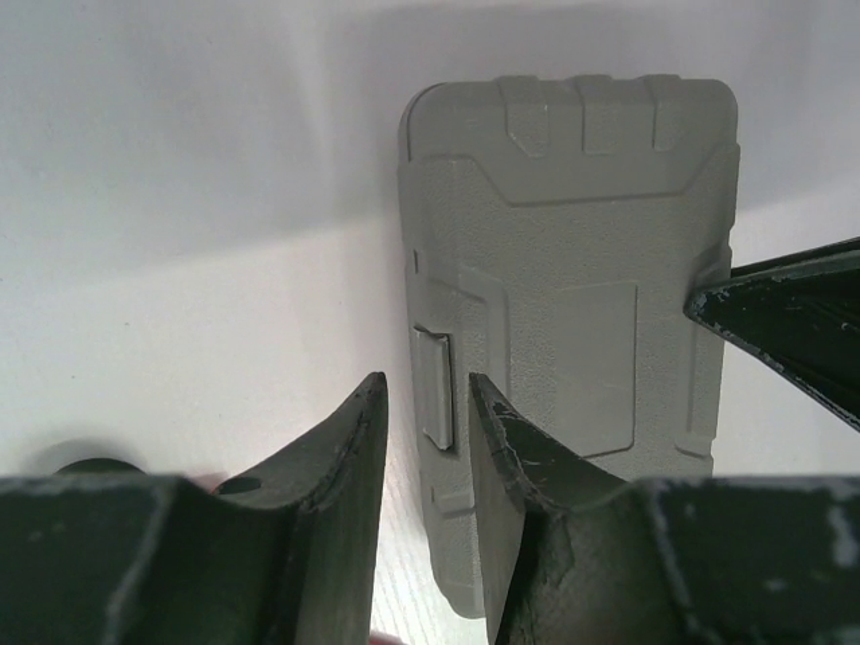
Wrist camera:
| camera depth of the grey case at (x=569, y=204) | 16.8 centimetres |
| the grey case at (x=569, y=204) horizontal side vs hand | Right |
